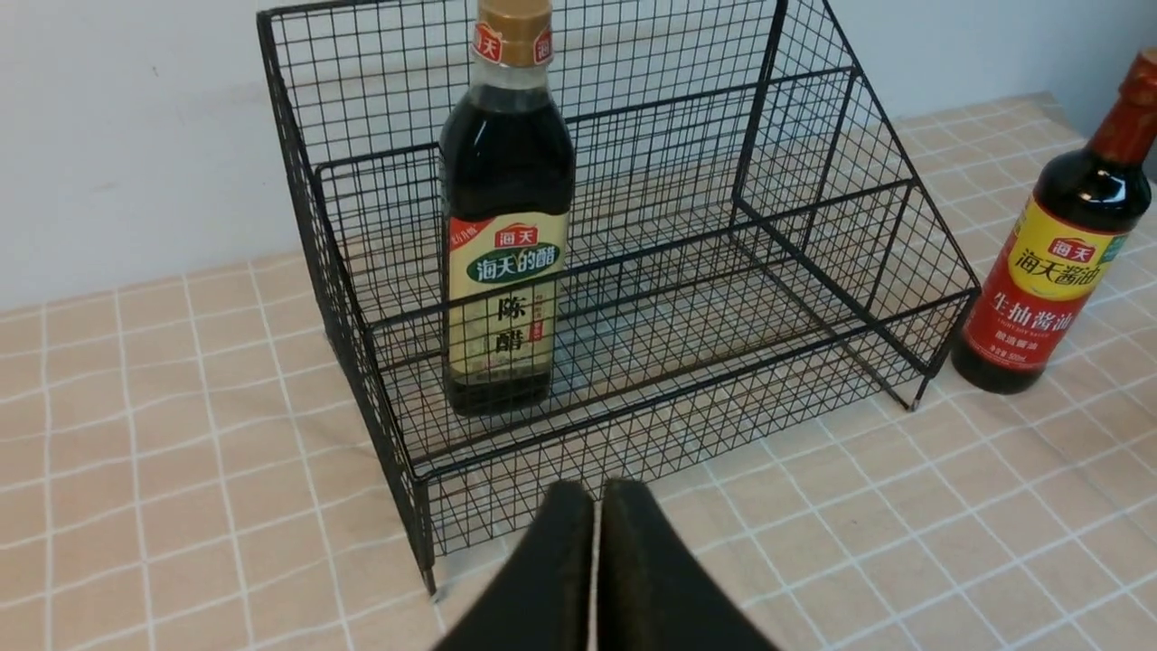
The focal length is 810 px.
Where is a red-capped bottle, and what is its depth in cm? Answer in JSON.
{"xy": [1086, 206], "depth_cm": 47.7}
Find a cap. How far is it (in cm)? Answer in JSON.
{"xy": [512, 30], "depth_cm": 34.8}
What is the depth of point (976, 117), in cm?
95.4
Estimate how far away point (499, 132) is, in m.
0.378
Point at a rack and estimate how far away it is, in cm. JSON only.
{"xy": [769, 287], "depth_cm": 68.4}
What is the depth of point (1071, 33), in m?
0.933
